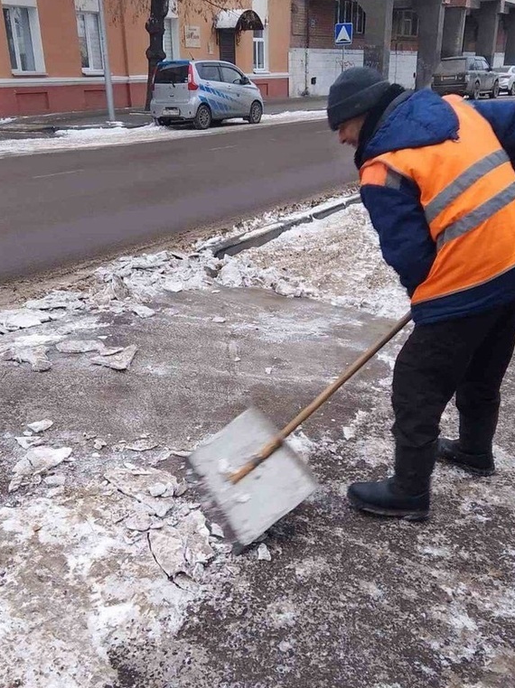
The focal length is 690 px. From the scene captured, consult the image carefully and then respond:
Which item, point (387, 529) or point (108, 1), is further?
point (108, 1)

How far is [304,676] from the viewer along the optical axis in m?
1.96

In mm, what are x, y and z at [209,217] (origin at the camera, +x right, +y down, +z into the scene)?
(-573, -1503, 8292)

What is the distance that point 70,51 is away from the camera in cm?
2276

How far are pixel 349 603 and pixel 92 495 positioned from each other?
1114 millimetres

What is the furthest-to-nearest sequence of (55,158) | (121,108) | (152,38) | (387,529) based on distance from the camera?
(121,108) > (152,38) > (55,158) > (387,529)

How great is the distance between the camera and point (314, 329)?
4.62 meters

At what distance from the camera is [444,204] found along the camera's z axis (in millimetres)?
2194

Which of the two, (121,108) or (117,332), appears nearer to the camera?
(117,332)

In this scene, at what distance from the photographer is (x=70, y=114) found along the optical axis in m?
22.7

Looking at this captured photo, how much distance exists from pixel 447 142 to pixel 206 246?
4.24 m

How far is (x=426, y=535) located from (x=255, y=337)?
2.13 m

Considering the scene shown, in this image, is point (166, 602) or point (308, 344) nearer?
point (166, 602)

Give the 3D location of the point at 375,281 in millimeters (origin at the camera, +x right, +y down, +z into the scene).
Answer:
(934, -494, 5487)

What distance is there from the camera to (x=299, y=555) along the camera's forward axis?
2.46 metres

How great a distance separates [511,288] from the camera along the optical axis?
2.34 m

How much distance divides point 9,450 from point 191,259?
307cm

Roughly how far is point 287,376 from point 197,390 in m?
0.55

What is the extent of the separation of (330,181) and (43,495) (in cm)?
884

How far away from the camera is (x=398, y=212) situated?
223cm

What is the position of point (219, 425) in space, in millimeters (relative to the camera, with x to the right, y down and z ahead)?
(-188, 401, 3361)

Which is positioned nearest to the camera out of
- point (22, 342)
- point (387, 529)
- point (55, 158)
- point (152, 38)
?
point (387, 529)

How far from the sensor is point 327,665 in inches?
78.5
